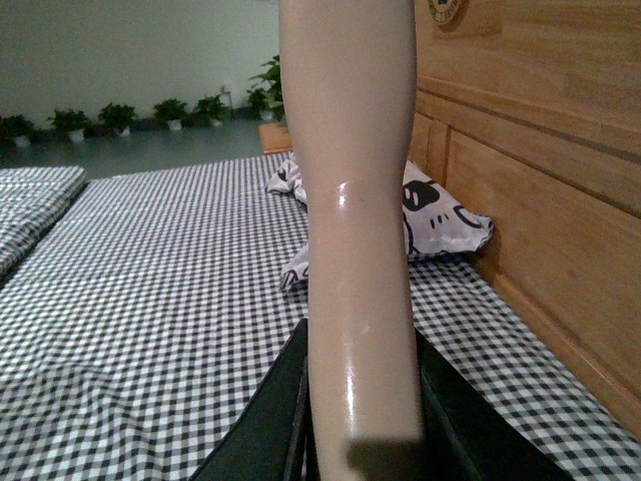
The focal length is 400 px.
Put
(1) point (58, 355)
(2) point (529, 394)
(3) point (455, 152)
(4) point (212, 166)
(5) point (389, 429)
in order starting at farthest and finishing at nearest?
(4) point (212, 166)
(3) point (455, 152)
(1) point (58, 355)
(2) point (529, 394)
(5) point (389, 429)

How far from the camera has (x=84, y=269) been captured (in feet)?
2.977

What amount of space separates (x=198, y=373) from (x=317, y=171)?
589 millimetres

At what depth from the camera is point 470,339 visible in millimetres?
636

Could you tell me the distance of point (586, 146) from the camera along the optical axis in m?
0.503

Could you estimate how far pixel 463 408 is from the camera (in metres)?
0.070

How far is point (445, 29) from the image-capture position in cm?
79.1

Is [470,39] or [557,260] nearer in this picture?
[557,260]

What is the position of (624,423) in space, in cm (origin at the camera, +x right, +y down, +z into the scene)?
(37.9, 22.2, 49.4)

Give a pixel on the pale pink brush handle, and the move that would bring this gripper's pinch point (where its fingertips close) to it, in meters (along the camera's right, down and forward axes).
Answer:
(351,199), offset (-0.001, -0.033, -0.008)

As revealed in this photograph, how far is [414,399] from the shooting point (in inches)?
3.08

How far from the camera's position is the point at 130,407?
563 mm

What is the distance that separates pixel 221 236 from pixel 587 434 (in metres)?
0.807

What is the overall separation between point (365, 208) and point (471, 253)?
786 mm

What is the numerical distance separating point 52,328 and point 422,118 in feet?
2.927

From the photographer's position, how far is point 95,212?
1168 mm

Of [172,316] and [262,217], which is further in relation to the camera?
[262,217]

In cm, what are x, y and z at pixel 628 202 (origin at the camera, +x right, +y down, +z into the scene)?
(35.6, -4.9, 45.7)
